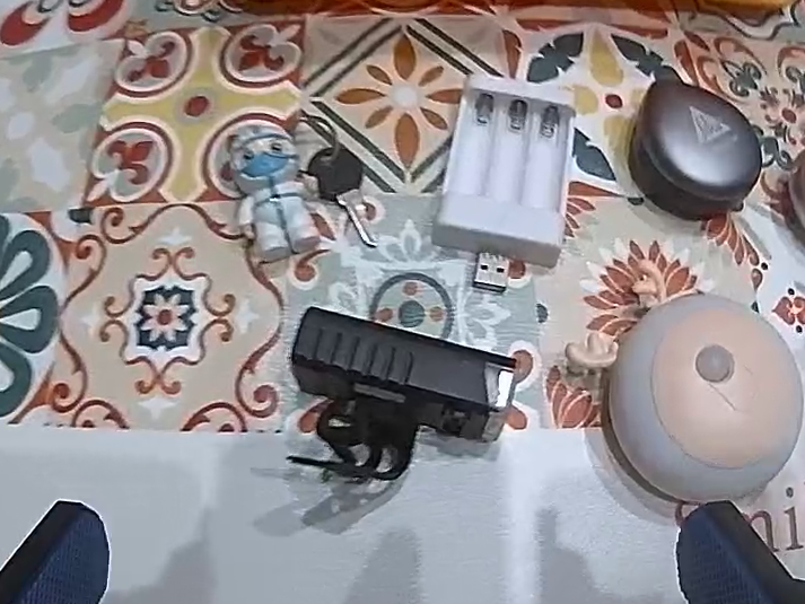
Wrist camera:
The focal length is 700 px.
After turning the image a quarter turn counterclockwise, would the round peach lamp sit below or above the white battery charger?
Above.
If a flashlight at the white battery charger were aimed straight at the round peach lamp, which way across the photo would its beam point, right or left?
Right.
